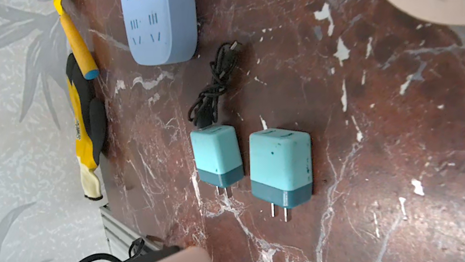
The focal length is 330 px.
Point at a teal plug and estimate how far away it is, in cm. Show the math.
Location: (280, 148)
Endpoints: (250, 176), (312, 173)
Span in the image = sqrt((312 - 250)^2 + (176 - 173)^2) = 62 px
True span ≈ 4.3 cm
Distance = focal length * true span / span in the image = 330 * 4.3 / 62 = 22.9 cm
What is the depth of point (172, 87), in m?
0.362
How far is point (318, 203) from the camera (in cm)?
23.5
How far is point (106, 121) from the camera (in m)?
0.576
